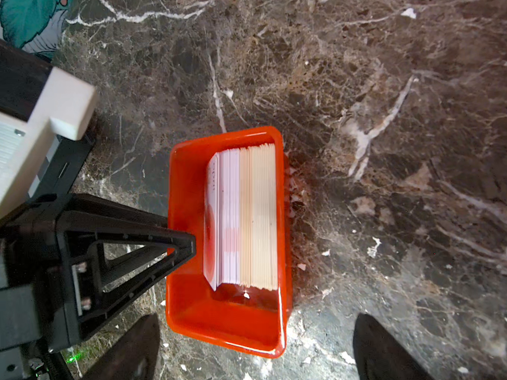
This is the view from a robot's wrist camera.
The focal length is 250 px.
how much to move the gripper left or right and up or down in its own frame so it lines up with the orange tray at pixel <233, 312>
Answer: left by 14 millimetres and down by 82 millimetres
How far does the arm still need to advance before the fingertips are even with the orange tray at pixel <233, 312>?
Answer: 71 millimetres
